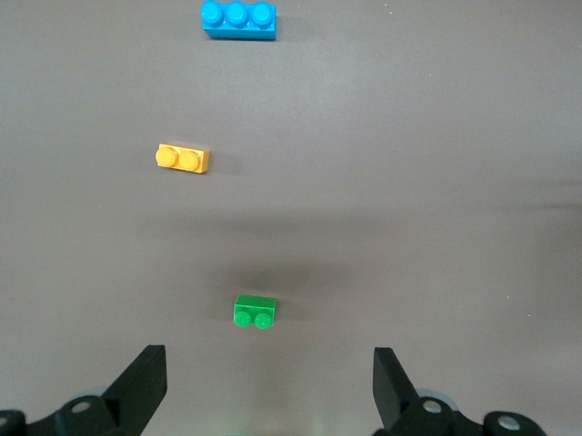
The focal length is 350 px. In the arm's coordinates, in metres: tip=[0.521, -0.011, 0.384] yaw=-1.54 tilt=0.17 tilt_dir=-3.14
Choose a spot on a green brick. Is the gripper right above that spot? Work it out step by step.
Green brick: at (253, 309)
Going straight down, the gripper lands at: (288, 198)
Gap right in the picture ≈ -0.058 m
Gap up in the picture ≈ -0.168 m
Picture right, in the arm's axes = (cos(yaw), sin(yaw)) = (cos(-1.54), sin(-1.54)) = (0.031, -1.000)
Picture up, in the arm's axes = (-sin(yaw), cos(yaw)) = (1.000, 0.031)
Move = gap right * picture right + gap up * picture up = -0.058 * (0.031, -1.000) + (-0.168) * (1.000, 0.031) = (-0.170, 0.053) m
New position = tip + move = (0.521, -0.011) + (-0.170, 0.053) = (0.351, 0.042) m
Distance to move = sqrt((-0.170)^2 + 0.053^2) = 0.178 m
Lined up (within 0.02 m)? 0.178 >= 0.02, so no
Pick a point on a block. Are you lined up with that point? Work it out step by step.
Block: at (237, 20)
Going straight down, the gripper lands at: (288, 198)
Gap right in the picture ≈ -0.058 m
Gap up in the picture ≈ 0.240 m
Picture right, in the arm's axes = (cos(yaw), sin(yaw)) = (cos(-1.54), sin(-1.54)) = (0.031, -1.000)
Picture up, in the arm's axes = (-sin(yaw), cos(yaw)) = (1.000, 0.031)
Move = gap right * picture right + gap up * picture up = -0.058 * (0.031, -1.000) + 0.240 * (1.000, 0.031) = (0.238, 0.065) m
New position = tip + move = (0.521, -0.011) + (0.238, 0.065) = (0.759, 0.054) m
Distance to move = sqrt(0.238^2 + 0.065^2) = 0.247 m
Lined up (within 0.02 m)? 0.247 >= 0.02, so no
